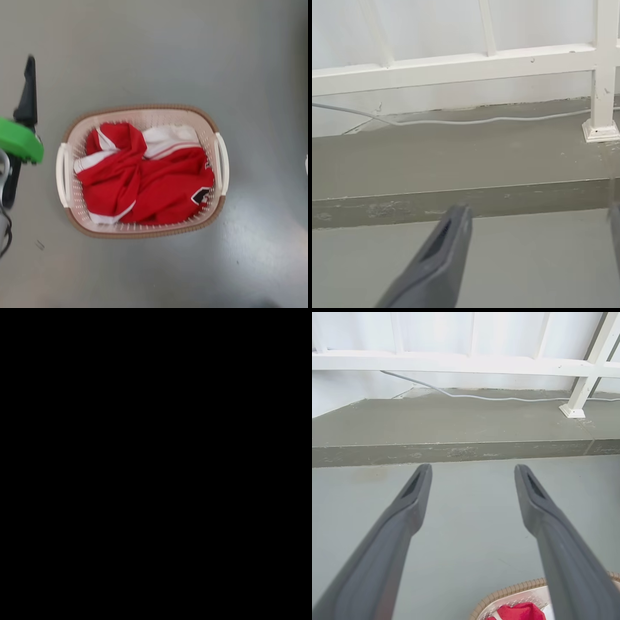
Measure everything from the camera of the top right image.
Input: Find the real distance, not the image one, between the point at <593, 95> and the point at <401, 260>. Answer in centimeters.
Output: ~47.8 centimeters
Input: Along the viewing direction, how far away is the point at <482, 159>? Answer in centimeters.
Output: ~72.6 centimeters
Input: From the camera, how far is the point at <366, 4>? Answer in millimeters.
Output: ~656 millimeters
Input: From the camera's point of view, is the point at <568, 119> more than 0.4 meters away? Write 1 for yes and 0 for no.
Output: 1
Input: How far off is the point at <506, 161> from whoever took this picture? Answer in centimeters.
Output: ~70.0 centimeters
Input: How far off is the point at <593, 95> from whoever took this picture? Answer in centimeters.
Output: ~67.5 centimeters
